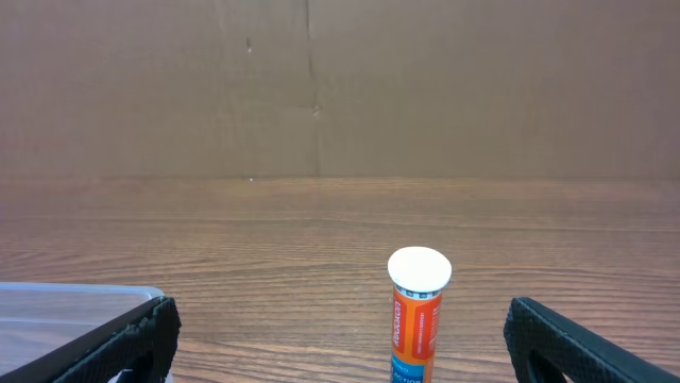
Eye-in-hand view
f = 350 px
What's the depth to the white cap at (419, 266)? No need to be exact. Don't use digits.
Twenty centimetres.
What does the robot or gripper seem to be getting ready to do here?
It seems to be getting ready to pick up the upright tube on the table.
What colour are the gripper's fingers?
The gripper's fingers are black.
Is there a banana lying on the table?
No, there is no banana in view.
